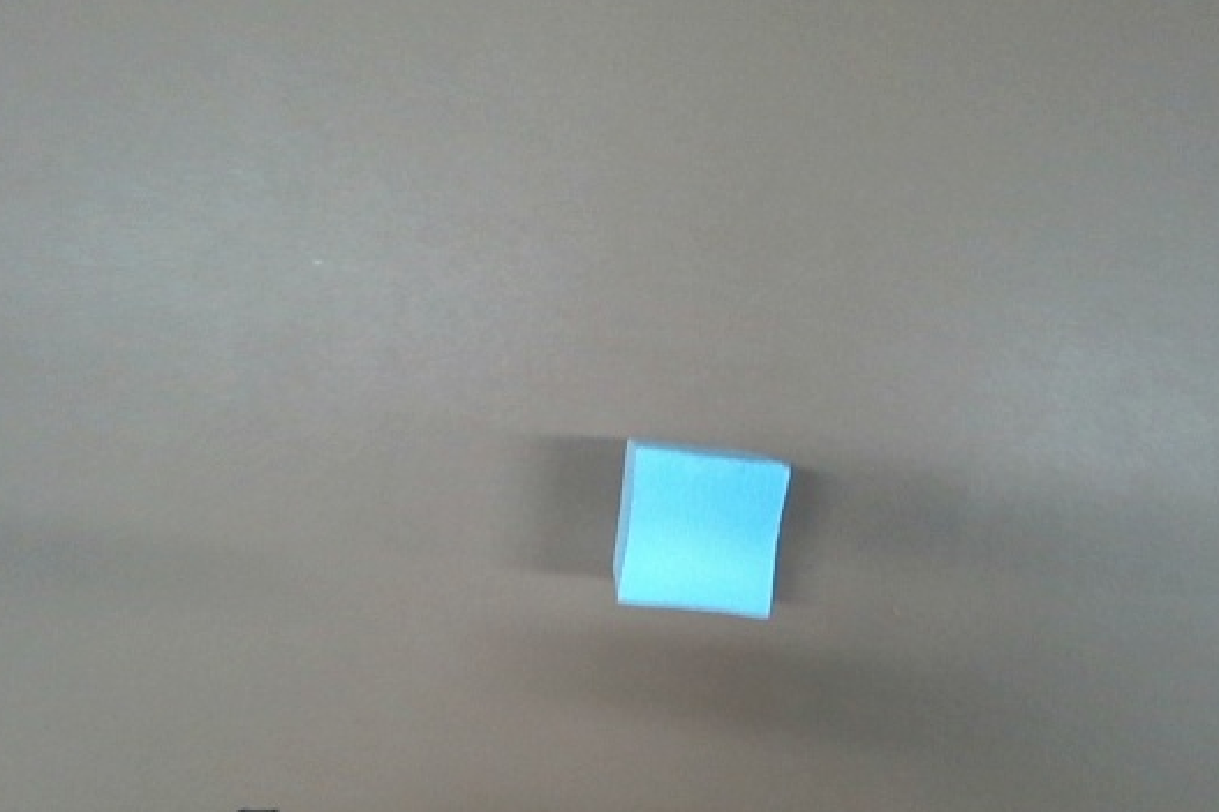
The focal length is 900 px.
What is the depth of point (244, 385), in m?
0.39
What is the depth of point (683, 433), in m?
0.39
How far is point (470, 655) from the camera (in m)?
0.41
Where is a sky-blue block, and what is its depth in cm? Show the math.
Location: (702, 512)
Edges: (691, 609), (709, 453)
Apparent span = sqrt((709 - 691)**2 + (609 - 453)**2) = 157 px
Actual span ~ 6.0 cm
Depth = focal length * actual span / apparent span = 900 * 6.0 / 157 = 34.4 cm
